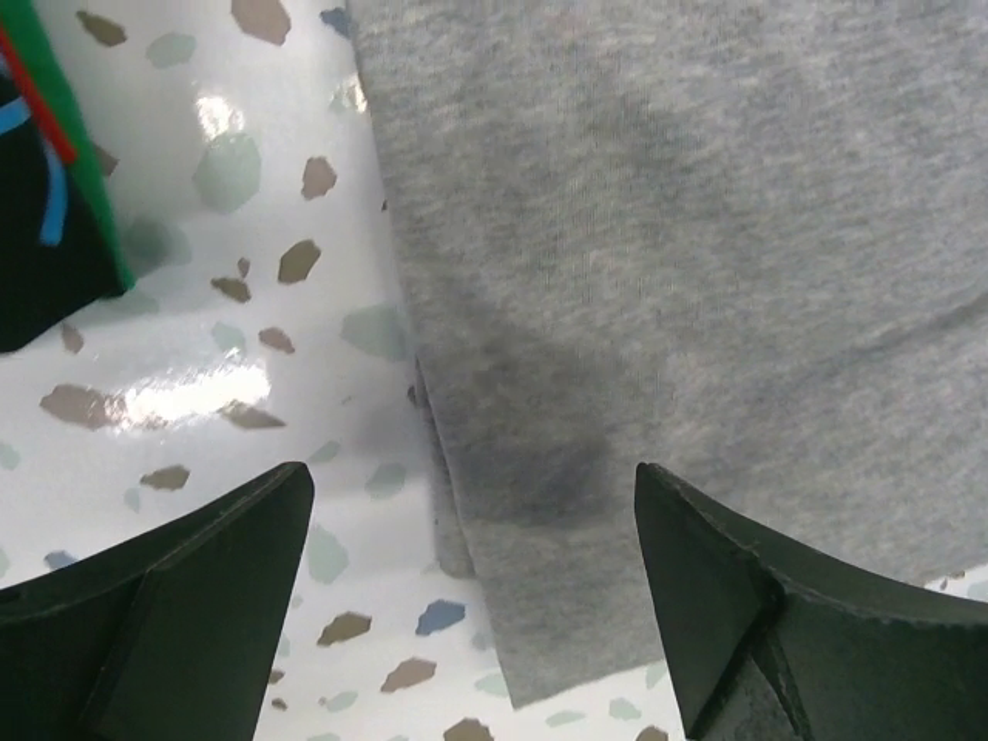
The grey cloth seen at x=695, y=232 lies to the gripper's right.
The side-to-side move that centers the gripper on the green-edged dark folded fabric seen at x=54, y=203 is 7.0 centimetres to the left.
